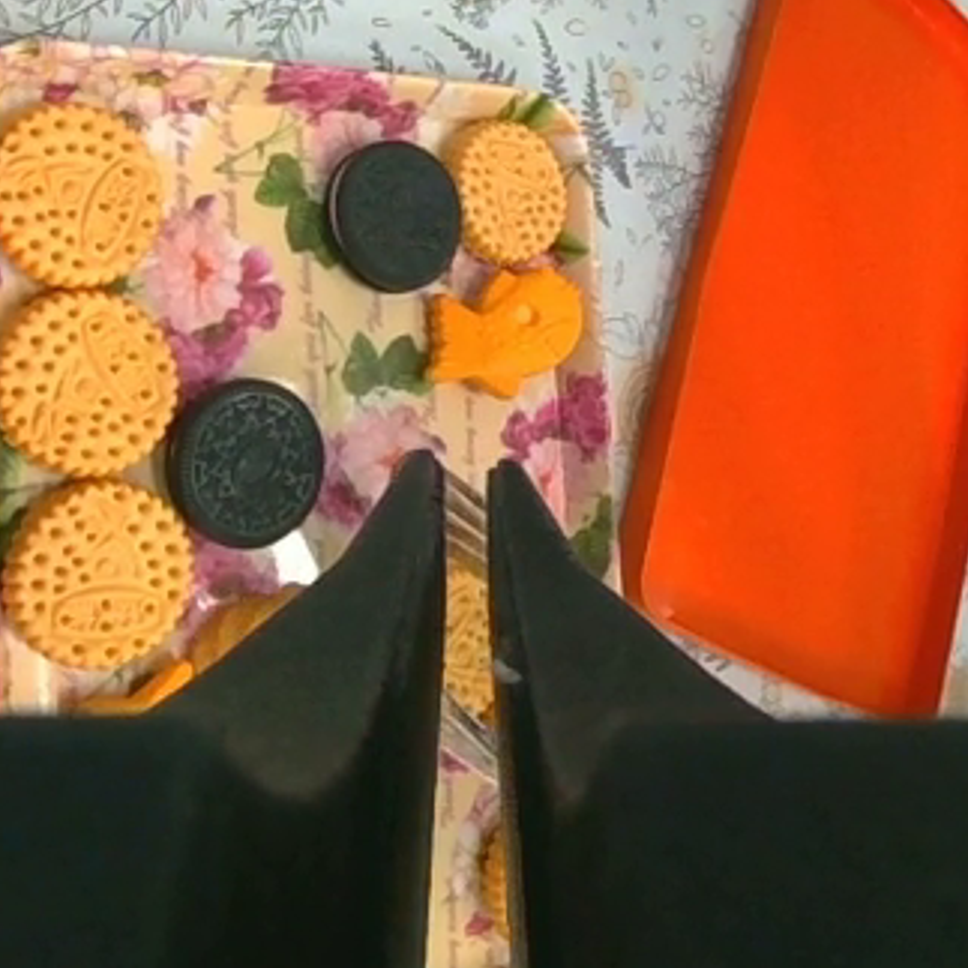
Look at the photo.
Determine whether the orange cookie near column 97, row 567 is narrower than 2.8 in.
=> yep
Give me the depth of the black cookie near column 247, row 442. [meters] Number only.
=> 0.352
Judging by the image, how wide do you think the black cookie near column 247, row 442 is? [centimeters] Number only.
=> 4.5
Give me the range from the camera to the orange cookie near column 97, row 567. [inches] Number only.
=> 12.8
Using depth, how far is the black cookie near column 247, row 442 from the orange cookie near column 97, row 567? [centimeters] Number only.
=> 5.2
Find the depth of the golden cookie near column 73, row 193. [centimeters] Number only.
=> 32.8
